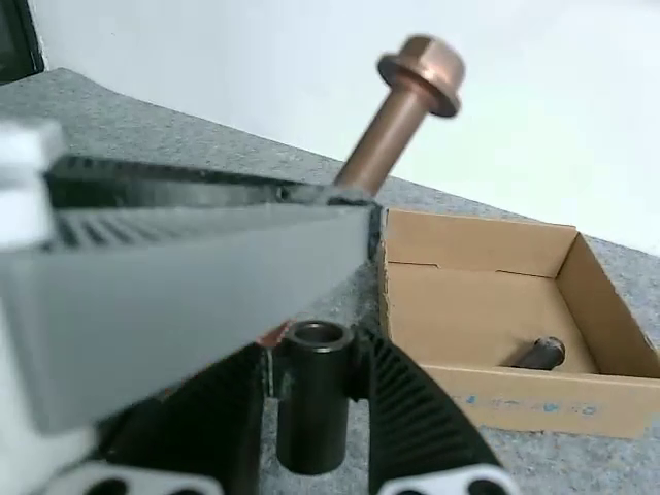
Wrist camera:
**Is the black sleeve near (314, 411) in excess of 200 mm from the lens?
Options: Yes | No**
No

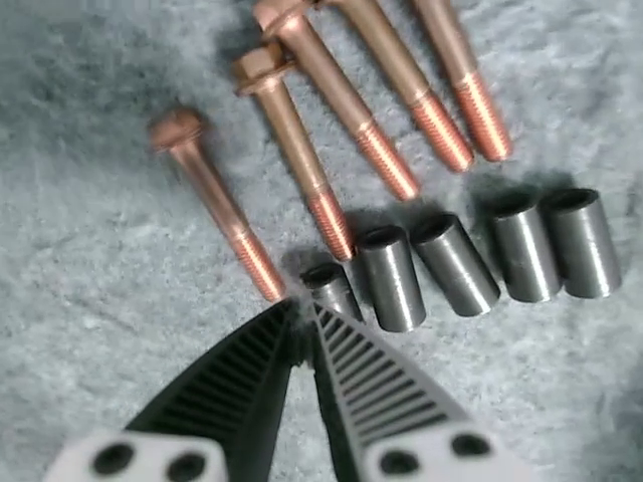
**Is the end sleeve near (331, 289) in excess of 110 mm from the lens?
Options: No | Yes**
Yes

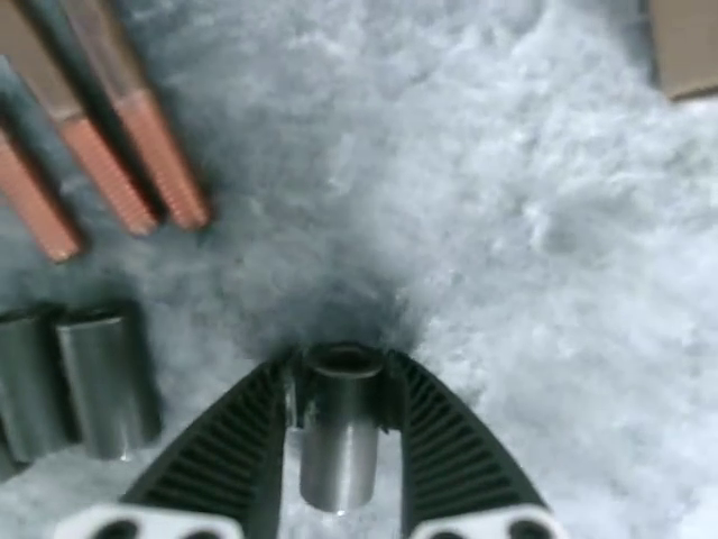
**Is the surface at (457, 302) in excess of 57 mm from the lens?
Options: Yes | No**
Yes

